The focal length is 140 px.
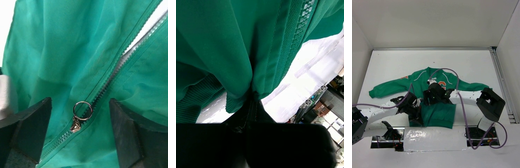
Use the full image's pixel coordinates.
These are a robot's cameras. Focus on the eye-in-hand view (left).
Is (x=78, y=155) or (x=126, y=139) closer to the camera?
(x=126, y=139)

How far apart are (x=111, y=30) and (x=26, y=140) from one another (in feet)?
0.378

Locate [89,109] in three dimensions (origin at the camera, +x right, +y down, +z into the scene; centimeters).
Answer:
(0.6, 2.8, 14.8)

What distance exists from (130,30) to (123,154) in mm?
102

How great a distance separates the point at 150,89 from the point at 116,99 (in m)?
0.034

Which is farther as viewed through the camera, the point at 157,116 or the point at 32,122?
the point at 157,116

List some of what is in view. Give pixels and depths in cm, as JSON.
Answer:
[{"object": "silver zipper slider", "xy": [76, 125], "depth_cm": 15.0}]

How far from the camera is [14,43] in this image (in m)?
0.189

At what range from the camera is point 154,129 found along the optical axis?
0.213ft

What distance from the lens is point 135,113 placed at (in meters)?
0.099

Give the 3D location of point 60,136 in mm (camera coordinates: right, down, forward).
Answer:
(-30, 67, 176)

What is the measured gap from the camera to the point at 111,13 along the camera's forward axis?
12.9 cm

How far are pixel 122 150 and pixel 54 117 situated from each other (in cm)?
9.9

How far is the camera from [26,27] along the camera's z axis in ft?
0.577

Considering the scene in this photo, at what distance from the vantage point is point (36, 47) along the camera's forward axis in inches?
7.04

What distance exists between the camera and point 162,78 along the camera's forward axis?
130 mm

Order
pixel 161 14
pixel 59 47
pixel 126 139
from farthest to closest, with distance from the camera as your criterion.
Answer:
pixel 59 47 > pixel 161 14 > pixel 126 139

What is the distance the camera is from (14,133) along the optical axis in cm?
7.4
